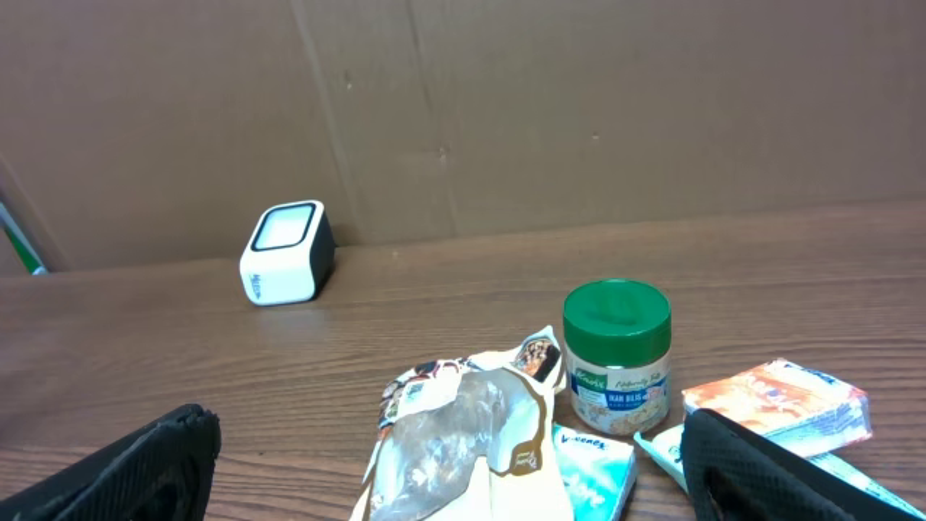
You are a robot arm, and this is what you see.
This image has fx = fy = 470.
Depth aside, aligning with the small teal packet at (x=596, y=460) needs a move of 7.6 centimetres right and 14.0 centimetres down.
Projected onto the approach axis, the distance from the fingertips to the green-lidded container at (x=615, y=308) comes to 18.2 centimetres.
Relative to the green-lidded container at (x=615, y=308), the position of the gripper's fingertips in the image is lower.
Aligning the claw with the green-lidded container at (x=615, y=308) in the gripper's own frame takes 9.7 centimetres right and 7.9 centimetres down.
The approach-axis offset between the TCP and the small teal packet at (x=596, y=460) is 11.9 centimetres.
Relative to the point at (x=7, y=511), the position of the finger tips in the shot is higher.
